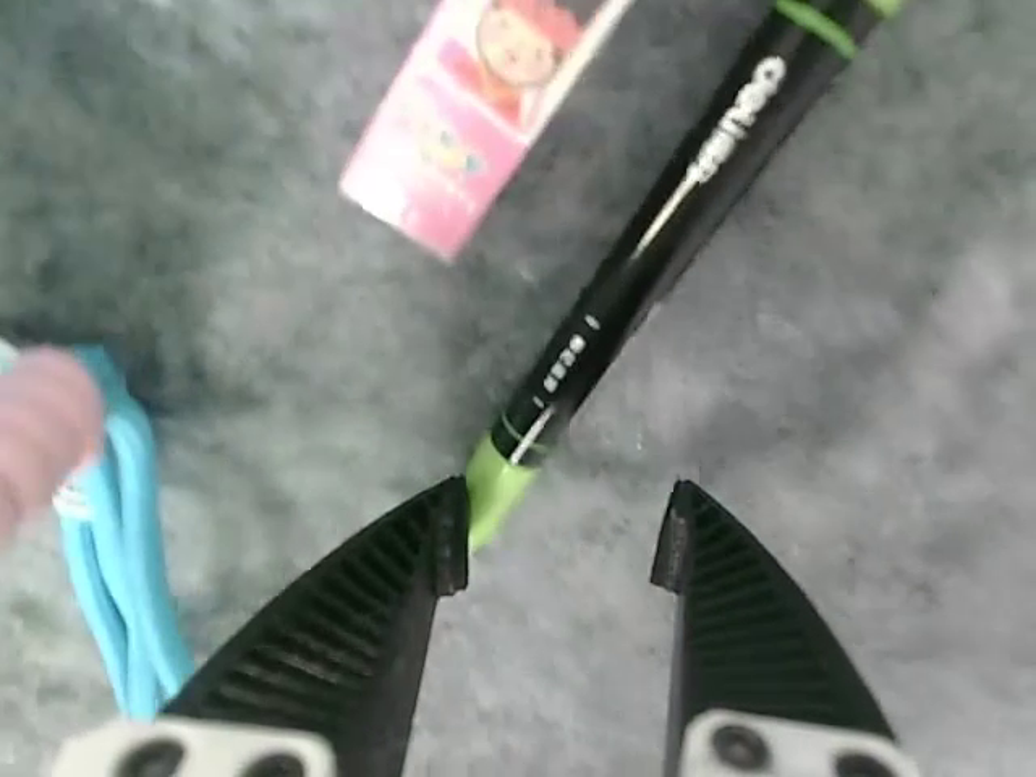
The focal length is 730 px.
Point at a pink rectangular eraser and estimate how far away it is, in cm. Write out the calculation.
Location: (491, 68)
Endpoints: (414, 47), (538, 132)
Span in the image = √((538 - 414)² + (132 - 47)²) = 150 px
Physical span ≈ 1.6 cm
Depth = focal length · physical span / span in the image = 730 · 1.6 / 150 = 7.8 cm
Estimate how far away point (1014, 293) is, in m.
0.107
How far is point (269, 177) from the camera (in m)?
0.100
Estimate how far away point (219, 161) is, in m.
0.099
